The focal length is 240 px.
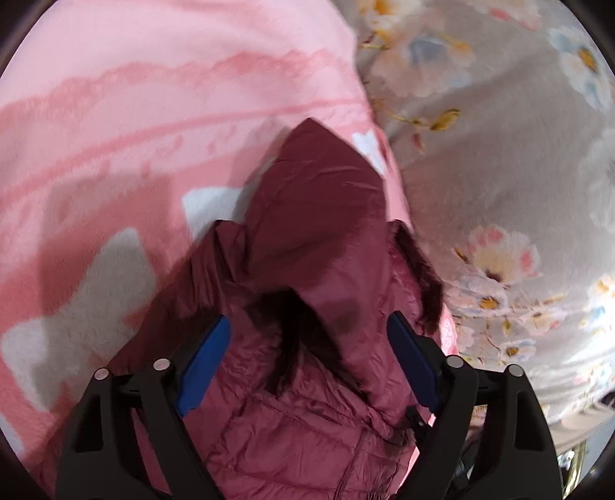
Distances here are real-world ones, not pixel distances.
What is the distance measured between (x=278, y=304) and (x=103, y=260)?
0.362 feet

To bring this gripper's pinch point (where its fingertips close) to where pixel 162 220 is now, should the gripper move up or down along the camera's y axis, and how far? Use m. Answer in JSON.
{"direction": "up", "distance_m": 0.052}

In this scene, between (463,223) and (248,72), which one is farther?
(463,223)

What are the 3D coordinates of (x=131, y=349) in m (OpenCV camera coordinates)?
(-0.088, 0.050, 0.086)

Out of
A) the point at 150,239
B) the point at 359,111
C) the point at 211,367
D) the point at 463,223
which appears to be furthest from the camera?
the point at 463,223

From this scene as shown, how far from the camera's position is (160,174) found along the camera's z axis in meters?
0.124

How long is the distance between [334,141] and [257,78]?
0.115 m

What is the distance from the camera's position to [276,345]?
5.90 inches

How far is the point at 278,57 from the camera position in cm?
19.8

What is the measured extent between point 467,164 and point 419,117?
12.9 centimetres

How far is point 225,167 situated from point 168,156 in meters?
0.047

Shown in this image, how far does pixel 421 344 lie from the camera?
8.3 centimetres

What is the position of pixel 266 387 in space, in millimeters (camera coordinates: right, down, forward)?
(-27, 91, 137)

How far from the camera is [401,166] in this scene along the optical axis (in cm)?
46.4

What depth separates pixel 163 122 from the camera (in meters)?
0.130

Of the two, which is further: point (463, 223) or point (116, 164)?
point (463, 223)

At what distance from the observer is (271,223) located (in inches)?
5.92

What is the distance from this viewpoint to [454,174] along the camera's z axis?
37.9cm

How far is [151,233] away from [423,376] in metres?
0.152

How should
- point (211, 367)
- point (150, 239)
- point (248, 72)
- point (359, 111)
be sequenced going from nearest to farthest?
point (211, 367), point (150, 239), point (248, 72), point (359, 111)

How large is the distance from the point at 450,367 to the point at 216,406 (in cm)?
12.0

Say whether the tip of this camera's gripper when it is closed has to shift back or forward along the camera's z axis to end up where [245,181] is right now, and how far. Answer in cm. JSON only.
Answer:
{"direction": "forward", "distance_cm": 5.0}

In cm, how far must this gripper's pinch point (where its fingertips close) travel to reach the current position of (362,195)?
8.9

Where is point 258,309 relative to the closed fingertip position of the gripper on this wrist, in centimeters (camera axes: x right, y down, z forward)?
(-3.0, 0.2, 1.0)

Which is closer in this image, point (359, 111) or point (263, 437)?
point (263, 437)

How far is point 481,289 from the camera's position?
1.570 ft

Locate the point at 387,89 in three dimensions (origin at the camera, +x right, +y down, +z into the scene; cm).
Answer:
(15.7, -31.5, 36.9)
